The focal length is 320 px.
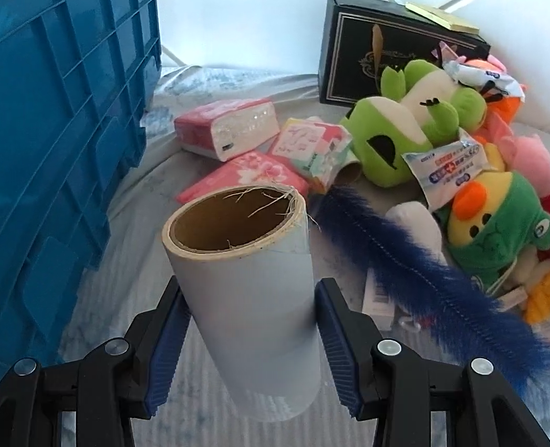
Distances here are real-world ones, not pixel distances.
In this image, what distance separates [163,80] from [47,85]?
0.483 metres

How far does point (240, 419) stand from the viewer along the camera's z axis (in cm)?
24.2

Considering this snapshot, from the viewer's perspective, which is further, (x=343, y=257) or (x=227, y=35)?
(x=227, y=35)

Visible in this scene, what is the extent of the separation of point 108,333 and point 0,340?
168 millimetres

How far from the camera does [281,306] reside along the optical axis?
0.096m

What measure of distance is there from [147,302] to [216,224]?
0.725 feet

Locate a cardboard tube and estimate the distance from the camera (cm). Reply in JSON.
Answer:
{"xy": [248, 304], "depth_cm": 9.3}

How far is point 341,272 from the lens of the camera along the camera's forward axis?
1.112 ft

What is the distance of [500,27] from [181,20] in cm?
67.8

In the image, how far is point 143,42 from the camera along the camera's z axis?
0.897ft

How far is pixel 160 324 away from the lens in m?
0.087

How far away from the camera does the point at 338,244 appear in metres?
0.349

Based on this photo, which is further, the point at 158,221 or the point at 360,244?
the point at 158,221

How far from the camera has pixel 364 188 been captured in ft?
1.373

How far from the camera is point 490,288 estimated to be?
0.301 metres

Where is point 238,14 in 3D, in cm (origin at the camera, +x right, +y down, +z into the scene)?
(-6.7, -40.6, 53.6)

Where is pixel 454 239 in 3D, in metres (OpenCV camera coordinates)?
(0.213, 0.022, 0.344)
